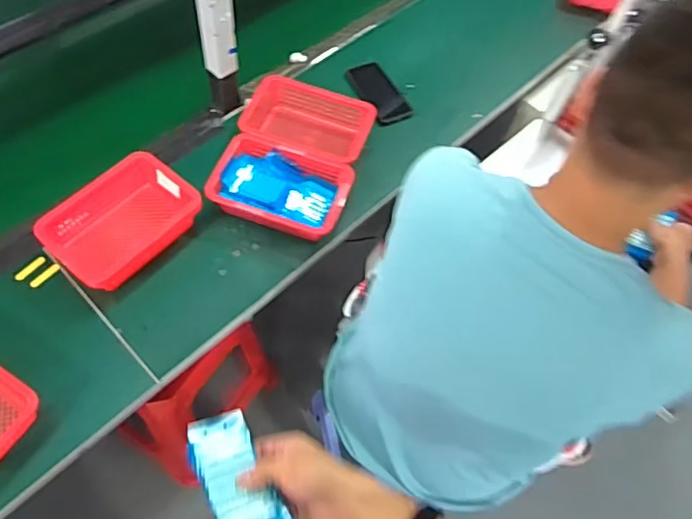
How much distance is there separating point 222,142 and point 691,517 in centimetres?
170.2

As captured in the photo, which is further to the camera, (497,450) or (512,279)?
(497,450)

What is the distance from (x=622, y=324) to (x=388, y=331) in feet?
0.865

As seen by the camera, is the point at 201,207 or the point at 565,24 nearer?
the point at 201,207

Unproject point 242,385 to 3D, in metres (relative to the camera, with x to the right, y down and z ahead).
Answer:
(-0.242, 0.294, 1.279)

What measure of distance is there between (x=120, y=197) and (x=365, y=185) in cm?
45.7

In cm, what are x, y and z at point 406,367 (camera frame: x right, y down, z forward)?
(7.6, 13.5, 69.3)

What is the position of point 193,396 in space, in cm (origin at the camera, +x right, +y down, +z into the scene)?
(-30.9, 27.8, 110.5)

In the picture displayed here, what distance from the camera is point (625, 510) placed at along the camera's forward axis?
5.254ft

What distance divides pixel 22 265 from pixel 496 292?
716 millimetres

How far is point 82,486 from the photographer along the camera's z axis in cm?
140.9

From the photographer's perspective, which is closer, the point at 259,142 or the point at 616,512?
the point at 259,142

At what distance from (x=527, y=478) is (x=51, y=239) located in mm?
843

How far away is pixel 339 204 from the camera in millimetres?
893

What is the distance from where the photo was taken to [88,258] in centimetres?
83.6

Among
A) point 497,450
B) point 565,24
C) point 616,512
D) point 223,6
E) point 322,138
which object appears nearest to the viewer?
point 497,450

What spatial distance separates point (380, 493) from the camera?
49.3 centimetres

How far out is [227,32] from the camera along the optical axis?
90.8cm

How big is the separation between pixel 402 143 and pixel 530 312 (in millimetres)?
565

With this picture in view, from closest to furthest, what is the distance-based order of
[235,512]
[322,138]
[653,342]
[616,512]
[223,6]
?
1. [235,512]
2. [653,342]
3. [223,6]
4. [322,138]
5. [616,512]

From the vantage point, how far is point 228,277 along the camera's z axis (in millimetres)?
898

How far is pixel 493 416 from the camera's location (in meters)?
0.657

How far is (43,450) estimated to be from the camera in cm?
74.8
